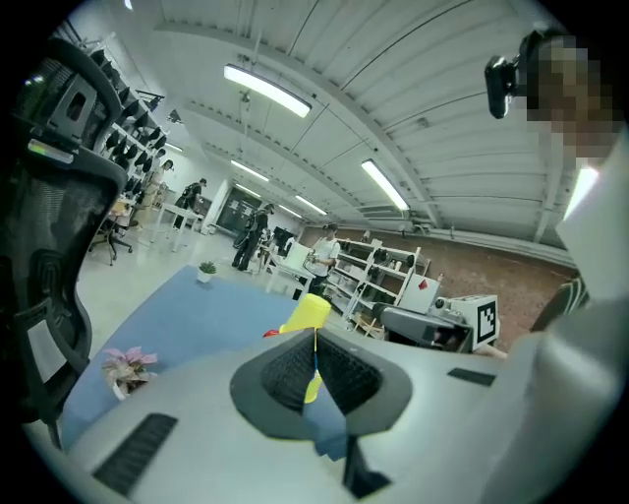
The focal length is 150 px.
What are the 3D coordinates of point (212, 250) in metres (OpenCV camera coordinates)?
(-2.728, -0.129, 3.622)

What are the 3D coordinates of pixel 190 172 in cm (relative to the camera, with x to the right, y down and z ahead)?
(-407.0, -274.9, 372.8)

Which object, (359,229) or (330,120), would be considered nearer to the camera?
(330,120)

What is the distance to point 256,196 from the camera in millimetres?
4710

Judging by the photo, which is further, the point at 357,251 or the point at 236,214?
the point at 236,214

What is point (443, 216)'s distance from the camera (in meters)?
2.422

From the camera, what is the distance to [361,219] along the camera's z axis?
15.003 ft

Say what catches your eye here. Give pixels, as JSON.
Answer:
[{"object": "yellow cup", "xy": [309, 311]}]

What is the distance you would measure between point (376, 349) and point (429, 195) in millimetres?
3182

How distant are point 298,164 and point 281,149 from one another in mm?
508

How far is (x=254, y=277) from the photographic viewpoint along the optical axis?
3.333 m

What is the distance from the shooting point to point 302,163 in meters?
3.042

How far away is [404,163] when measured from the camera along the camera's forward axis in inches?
69.71

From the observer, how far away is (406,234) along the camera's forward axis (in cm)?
328.1

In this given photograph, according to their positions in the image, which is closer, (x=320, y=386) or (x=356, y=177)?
(x=320, y=386)

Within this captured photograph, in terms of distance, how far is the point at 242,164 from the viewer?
3639mm

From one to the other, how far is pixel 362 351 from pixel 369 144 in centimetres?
260.1

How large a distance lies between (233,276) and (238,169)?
12.396 ft
